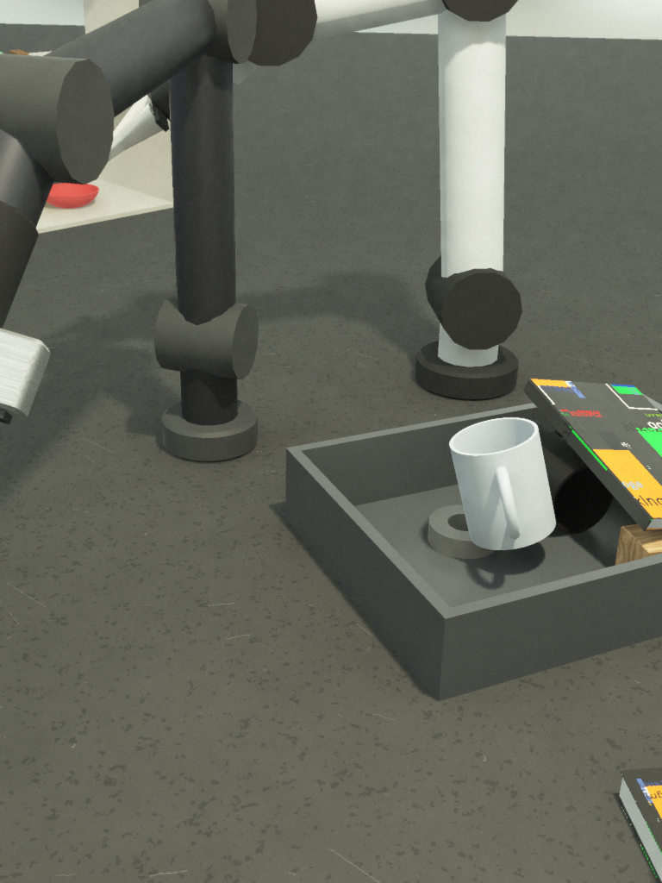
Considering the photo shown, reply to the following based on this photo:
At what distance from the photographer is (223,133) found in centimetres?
105.6

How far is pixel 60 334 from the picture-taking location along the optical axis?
151.1cm

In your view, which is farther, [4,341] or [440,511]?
[440,511]

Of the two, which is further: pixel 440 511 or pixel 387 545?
pixel 440 511

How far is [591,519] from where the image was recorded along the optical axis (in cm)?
106.1

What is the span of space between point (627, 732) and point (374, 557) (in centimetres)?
23.4

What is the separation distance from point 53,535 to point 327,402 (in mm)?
407

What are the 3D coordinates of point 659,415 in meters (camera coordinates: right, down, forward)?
(0.327, -0.026, 1.100)

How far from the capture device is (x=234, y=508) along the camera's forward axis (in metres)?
1.090

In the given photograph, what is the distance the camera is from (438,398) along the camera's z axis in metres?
1.340

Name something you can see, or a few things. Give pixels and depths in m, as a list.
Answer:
- book (610, 439): 1.021 m

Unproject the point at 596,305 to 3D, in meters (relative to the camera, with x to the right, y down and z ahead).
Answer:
(0.399, -0.204, 1.665)

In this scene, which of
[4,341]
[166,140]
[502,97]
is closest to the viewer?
[4,341]

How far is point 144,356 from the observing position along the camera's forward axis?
1444 millimetres

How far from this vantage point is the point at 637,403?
1.104 metres

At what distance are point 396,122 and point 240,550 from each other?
7.338 feet

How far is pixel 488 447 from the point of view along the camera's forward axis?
1.011 meters

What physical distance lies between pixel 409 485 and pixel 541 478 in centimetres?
18.5
